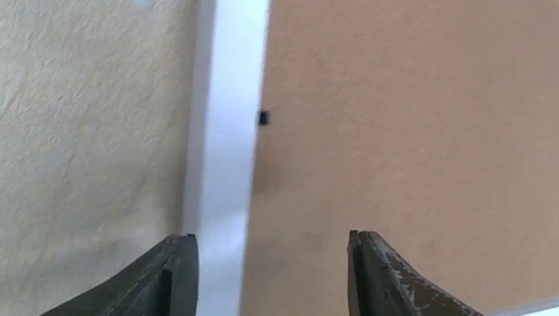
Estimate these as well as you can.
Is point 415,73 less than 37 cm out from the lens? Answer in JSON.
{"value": true}

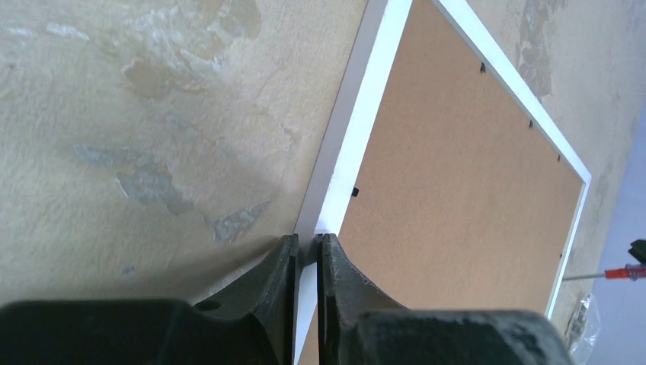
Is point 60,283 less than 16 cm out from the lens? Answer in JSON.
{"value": true}

